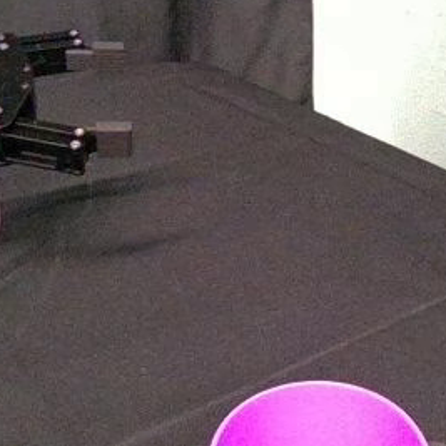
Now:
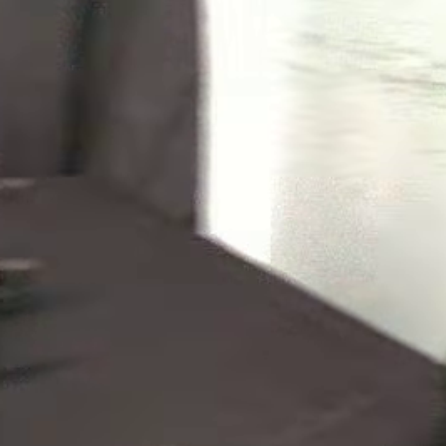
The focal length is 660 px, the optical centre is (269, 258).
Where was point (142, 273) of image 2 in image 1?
[250, 150]
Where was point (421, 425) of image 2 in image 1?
out of view
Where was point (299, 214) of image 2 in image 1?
[418, 92]
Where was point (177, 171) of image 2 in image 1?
[286, 51]
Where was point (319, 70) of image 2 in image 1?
out of view
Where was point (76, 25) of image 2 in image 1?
out of view
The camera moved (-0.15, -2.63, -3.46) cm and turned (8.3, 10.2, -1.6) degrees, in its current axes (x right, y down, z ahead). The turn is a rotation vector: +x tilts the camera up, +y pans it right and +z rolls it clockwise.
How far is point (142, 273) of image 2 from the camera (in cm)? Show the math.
In image 1: (250, 150)
Lens distortion: small
Without the rotation = (250, 150) rotated by (-8.3, -10.2, 1.6) degrees = (133, 243)
Shift in y = 243 - 273 = -30 px
Pixels from centre = 243 - 258 = -15 px
Depth = (focal length * move down - pixels from centre * move ahead) / shift = (660 * (-2.63) - (-15) * (-3.46)) / (-30) = (-1735.8 - 51.9) / (-30) = -1787.7 / (-30) = 59.6 cm
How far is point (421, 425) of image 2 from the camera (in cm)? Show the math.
In image 1: out of view, so can't triangulate
Depth ~ 41.8 cm
